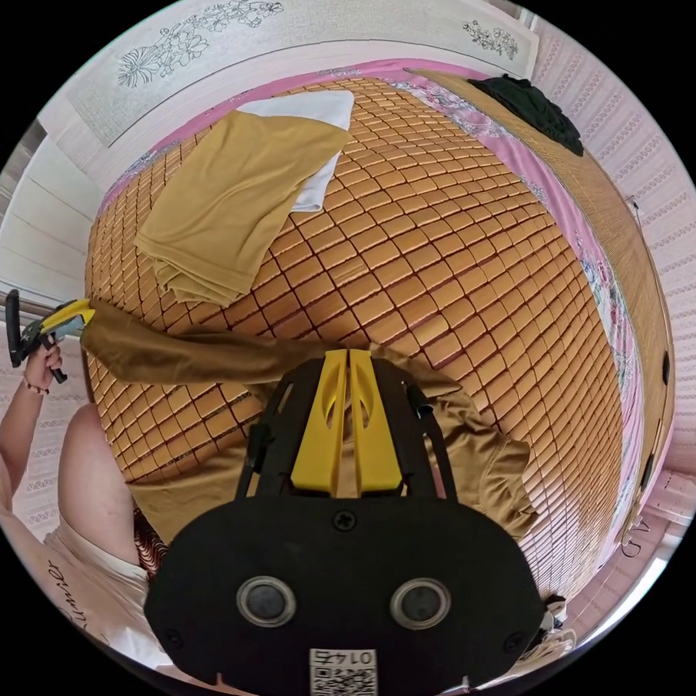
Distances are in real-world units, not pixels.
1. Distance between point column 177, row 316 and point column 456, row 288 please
0.329 metres.
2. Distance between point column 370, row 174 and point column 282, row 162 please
0.117 metres.
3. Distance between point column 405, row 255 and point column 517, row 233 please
0.188 metres.
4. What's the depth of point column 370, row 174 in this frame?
0.230 metres.
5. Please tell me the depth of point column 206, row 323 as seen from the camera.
0.212 metres.
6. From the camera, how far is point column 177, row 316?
0.212 metres.
